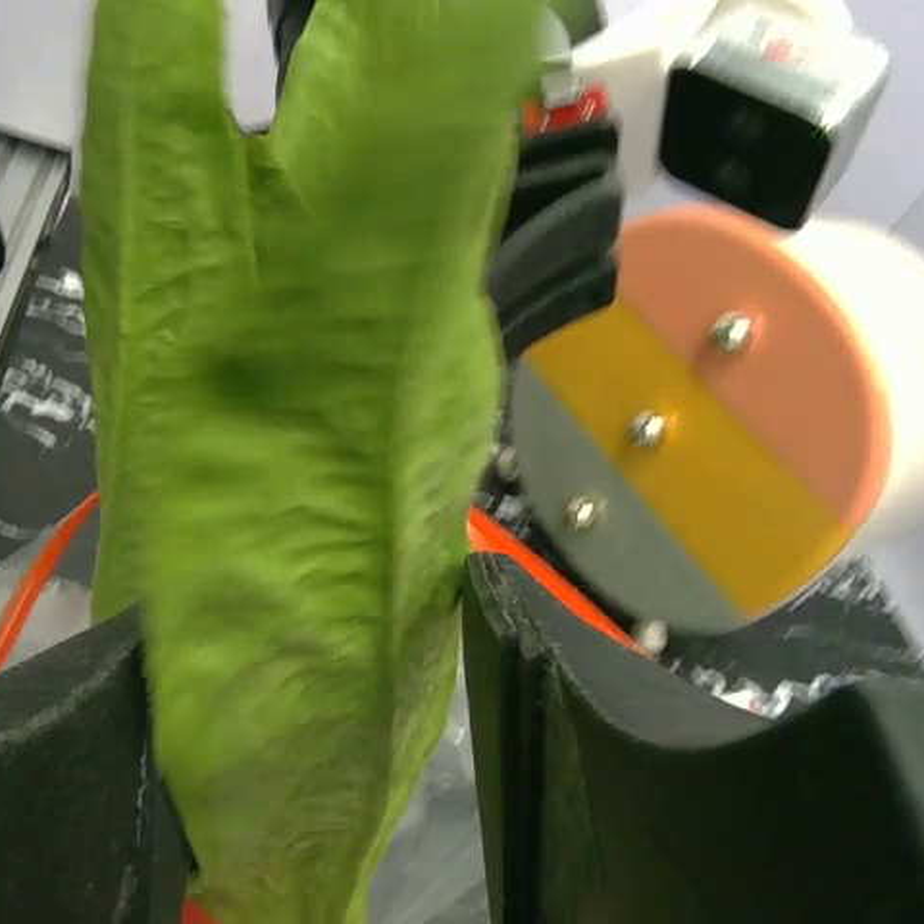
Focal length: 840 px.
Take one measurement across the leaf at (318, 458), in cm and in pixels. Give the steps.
True span ~ 5.2 cm
Edge pixels: (100, 445), (480, 468)
Span in pixels = sqrt((480 - 100)**2 + (468 - 445)**2) = 381 px
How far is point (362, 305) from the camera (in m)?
0.10
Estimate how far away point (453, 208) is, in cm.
9.4
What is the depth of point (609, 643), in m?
0.10
